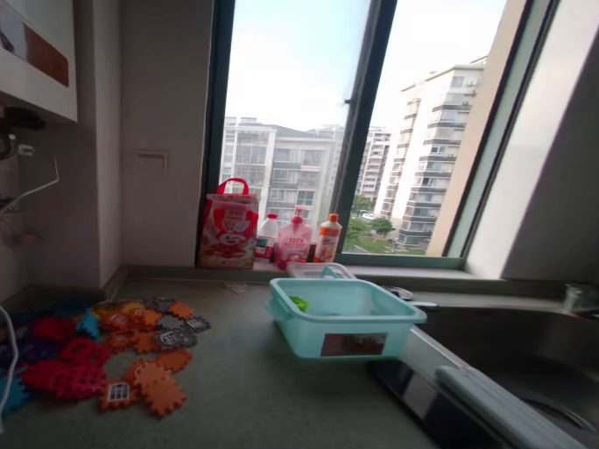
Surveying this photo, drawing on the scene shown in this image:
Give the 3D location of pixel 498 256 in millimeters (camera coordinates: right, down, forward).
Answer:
(575, 125, 1122)

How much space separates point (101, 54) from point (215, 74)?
33.4cm

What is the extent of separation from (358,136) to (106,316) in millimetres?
930

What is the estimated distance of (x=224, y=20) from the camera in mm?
672

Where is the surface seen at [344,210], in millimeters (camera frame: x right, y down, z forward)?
(132, -63, 985)

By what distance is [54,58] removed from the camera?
302mm

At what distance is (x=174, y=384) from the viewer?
38.3 centimetres

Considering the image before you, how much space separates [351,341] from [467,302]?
1.813 feet

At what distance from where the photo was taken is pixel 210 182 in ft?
2.75

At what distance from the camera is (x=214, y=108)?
0.74 meters

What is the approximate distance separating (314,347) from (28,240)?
0.65 m

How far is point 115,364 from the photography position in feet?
1.27

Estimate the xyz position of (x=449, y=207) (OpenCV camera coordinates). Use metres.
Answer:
(0.521, -0.089, 1.273)

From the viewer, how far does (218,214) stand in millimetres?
695

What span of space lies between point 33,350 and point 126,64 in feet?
2.73

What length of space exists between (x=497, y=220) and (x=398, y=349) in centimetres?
73.4

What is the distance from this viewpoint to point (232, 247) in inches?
30.49

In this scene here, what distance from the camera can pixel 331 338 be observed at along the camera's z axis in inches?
21.21
